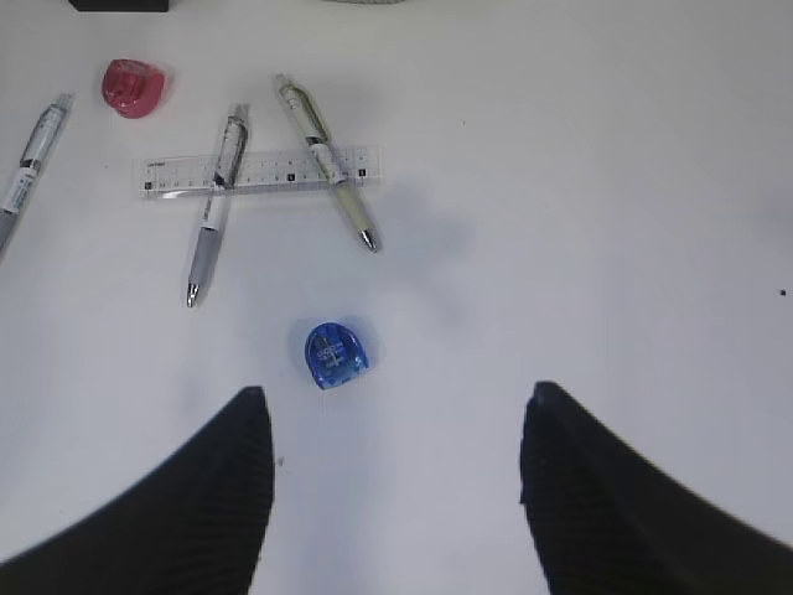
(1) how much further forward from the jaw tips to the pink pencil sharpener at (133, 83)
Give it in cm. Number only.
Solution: 35.6
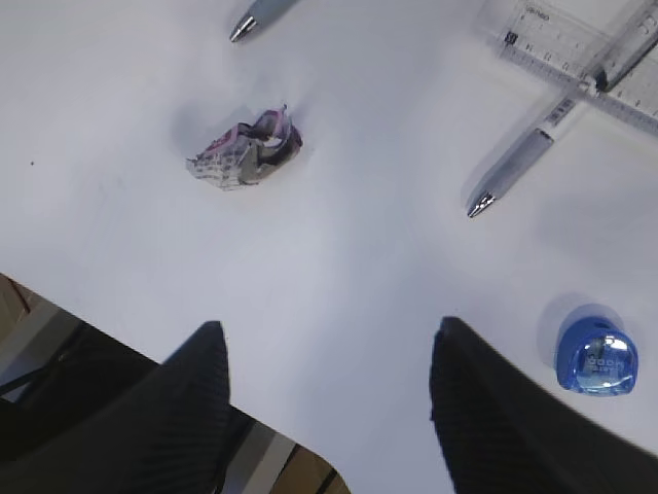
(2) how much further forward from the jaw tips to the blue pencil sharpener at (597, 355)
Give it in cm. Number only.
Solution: 11.1
